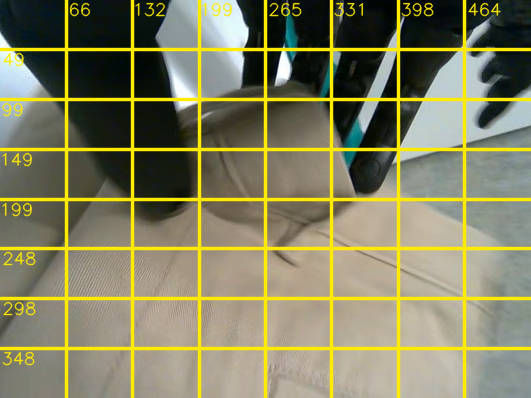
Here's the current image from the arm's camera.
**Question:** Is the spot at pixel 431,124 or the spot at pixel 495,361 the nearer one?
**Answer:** The spot at pixel 495,361.

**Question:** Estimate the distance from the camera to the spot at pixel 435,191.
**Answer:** 78.7 cm.

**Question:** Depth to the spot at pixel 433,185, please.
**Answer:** 79.9 cm.

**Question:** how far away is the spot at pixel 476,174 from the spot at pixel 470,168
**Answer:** 2.2 cm.

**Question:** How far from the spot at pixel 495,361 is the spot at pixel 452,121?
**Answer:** 49.8 cm.

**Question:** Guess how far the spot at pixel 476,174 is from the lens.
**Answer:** 75.3 cm.

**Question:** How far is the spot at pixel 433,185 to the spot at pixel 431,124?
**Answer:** 14.7 cm.

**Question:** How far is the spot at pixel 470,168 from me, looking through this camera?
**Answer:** 76.9 cm.

